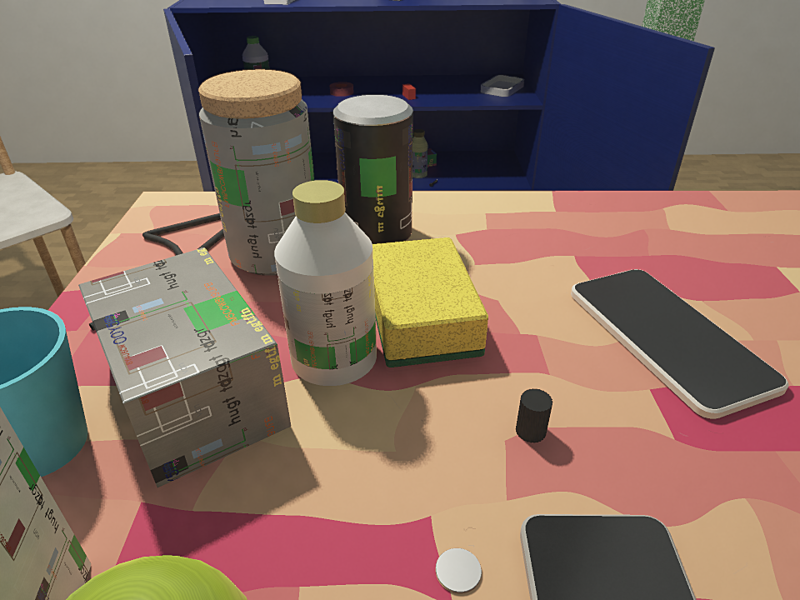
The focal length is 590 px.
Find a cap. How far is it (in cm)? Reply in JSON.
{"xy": [533, 415], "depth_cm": 34.4}
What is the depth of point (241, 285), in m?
0.494
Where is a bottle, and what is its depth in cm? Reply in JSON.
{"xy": [327, 288], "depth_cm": 35.0}
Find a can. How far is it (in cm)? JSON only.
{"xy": [376, 164], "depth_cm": 48.3}
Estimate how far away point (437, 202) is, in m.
0.612
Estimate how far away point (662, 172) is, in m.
1.179
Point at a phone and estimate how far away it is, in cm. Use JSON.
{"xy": [679, 344], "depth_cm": 41.7}
